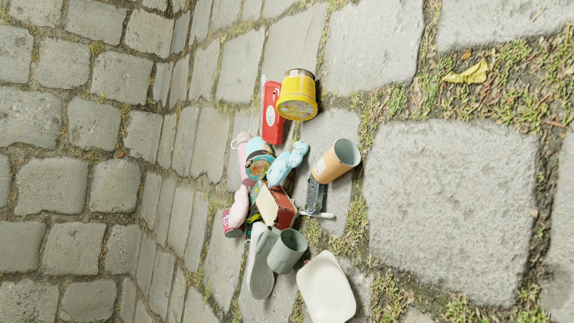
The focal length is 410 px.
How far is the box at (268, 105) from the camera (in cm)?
131.6
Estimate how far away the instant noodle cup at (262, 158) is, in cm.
135.1
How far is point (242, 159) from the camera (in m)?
1.427
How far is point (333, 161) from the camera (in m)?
0.985
